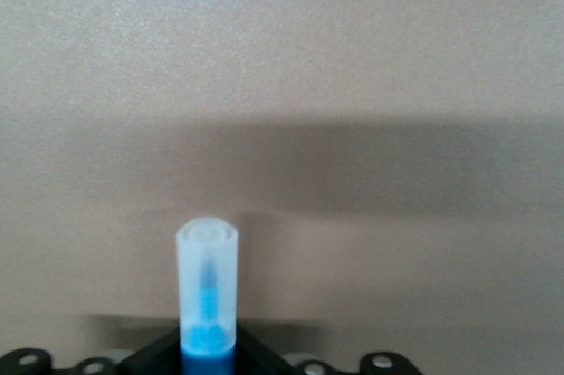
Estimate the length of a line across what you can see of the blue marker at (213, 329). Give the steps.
Actual span ≈ 1.6 cm
Endpoints: (180, 329), (236, 329)
Span in the image = 236 − 180 = 56 px
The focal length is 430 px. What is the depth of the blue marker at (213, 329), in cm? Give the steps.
Distance from the camera = focal length × actual span ÷ span in the image = 430 × 1.6 ÷ 56 = 12.3 cm
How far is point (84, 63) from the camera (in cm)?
13.5
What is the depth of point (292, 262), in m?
0.143
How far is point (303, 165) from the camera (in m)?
0.136
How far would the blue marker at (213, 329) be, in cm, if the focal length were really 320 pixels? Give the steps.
Distance from the camera = focal length × actual span ÷ span in the image = 320 × 1.6 ÷ 56 = 9.1 cm
